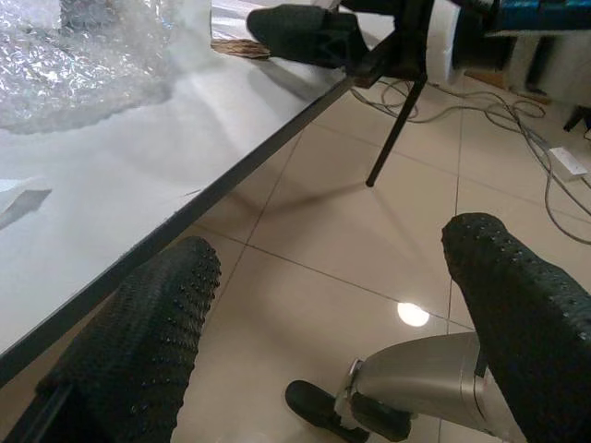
Which is the more distant of pixel <459, 203> and pixel <42, 18>?
As for pixel <459, 203> and pixel <42, 18>, the farther away is pixel <459, 203>.
Depth to pixel <102, 46>, please. Measure in millimetres. A rough figure will do.
Relative to the camera, pixel <102, 46> sits at a depth of 185 millimetres.
I need the actual distance from pixel <42, 18> to pixel <102, 46>, not the on-screen one. Measure in millimetres. A rough figure will do.
Straight-line distance, pixel <42, 18> to pixel <102, 46>: 27 millimetres.
please estimate depth for pixel <391, 375>
Measure in millimetres. A rough figure will do.
Looking through the camera, pixel <391, 375> is about 442 millimetres away.
depth check: pixel <290, 389> vs pixel <42, 39>, which is farther
Ranking pixel <290, 389> and pixel <42, 39> by depth, the farther comes out as pixel <290, 389>.
Depth to pixel <273, 401>, please. Measure in millimetres. A rough figure will do.
Pixel <273, 401> lies at roughly 767 millimetres from the camera.
I'd like to know the distance between pixel <459, 203> and pixel <290, 389>. Measure in millimetres. A rough figure will do.
Measured point to point, pixel <459, 203> and pixel <290, 389> are 790 millimetres apart.
